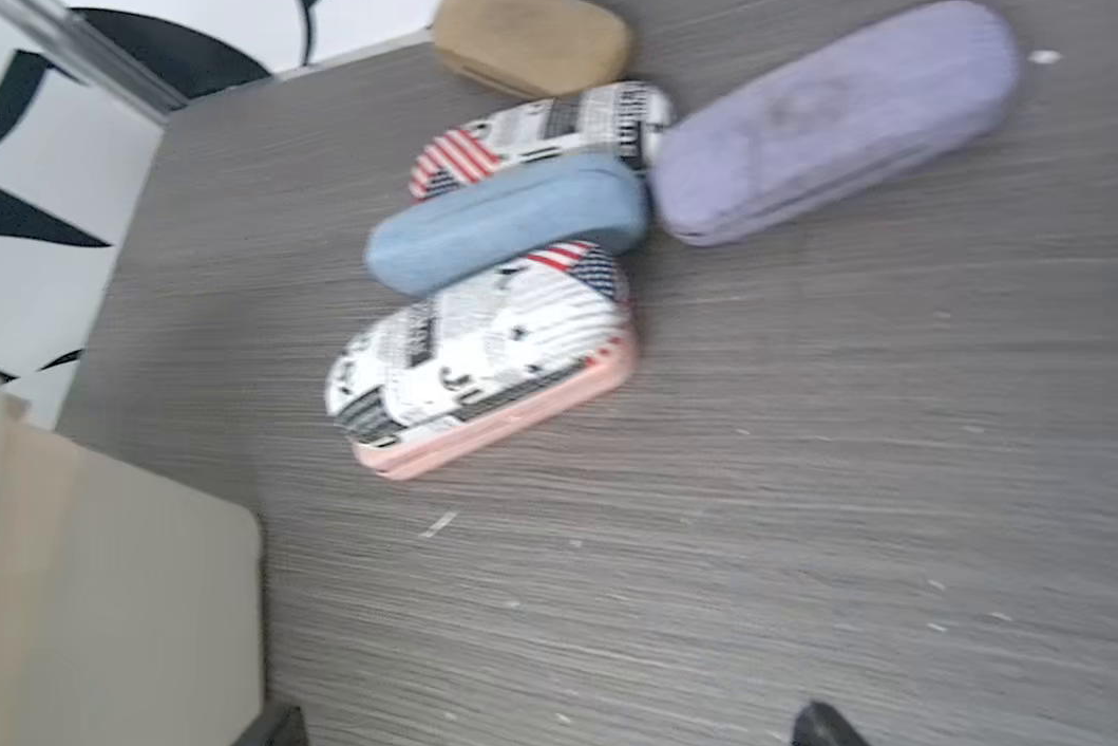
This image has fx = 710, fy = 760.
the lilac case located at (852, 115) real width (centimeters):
6.3
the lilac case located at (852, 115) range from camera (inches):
12.2
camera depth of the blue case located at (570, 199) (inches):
13.8
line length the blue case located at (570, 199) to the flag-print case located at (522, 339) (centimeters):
7.6
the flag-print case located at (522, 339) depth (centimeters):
31.6
